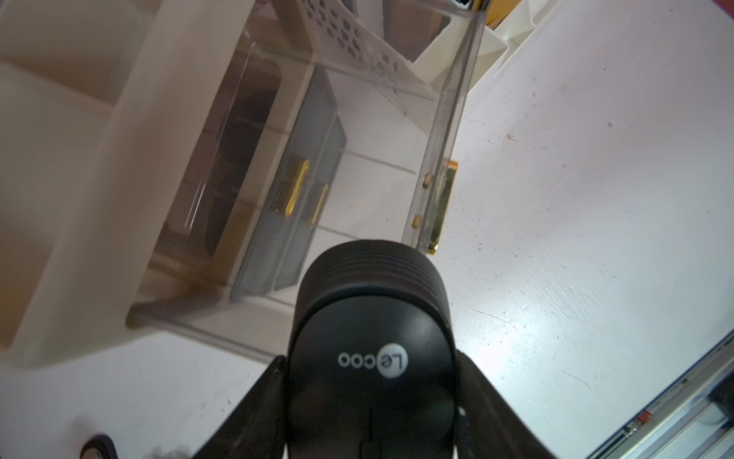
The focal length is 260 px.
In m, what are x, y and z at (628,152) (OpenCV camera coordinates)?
(0.330, -0.087, 0.325)

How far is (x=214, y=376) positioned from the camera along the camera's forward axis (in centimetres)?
33.6

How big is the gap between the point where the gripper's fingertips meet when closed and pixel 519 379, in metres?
0.302

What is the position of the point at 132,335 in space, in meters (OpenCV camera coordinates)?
(-0.114, 0.050, 0.124)

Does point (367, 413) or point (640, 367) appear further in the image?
point (640, 367)

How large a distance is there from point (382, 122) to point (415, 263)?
298 millimetres

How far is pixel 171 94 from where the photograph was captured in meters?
0.105

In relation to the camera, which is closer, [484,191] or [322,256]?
[322,256]

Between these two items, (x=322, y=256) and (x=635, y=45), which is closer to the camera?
(x=322, y=256)

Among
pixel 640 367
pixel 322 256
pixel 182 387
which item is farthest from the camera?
pixel 182 387

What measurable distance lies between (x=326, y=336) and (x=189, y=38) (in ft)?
0.399

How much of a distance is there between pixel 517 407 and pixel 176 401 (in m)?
0.430

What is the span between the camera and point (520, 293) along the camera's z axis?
316mm

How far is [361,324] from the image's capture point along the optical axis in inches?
3.21

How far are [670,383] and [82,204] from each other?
52.0 cm

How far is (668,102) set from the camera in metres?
0.327

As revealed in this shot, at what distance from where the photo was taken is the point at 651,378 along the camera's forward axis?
0.966 ft

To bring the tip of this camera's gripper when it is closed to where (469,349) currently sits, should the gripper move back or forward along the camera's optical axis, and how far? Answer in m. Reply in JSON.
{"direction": "forward", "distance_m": 0.219}

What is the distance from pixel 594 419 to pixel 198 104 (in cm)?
46.2

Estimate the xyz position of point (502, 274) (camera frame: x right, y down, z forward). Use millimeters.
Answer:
(168, 57, 321)

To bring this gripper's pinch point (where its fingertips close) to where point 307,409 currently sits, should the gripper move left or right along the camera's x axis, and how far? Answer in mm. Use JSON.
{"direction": "left", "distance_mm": 19}

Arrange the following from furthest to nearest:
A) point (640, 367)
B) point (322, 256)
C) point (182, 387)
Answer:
point (182, 387) > point (640, 367) > point (322, 256)

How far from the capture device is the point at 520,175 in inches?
13.10

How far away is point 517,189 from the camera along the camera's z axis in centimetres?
33.1

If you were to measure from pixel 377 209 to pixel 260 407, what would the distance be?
11.16 inches

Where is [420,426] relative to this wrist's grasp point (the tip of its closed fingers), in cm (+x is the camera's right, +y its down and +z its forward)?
(1.6, 0.9, -1.5)

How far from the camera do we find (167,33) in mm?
99
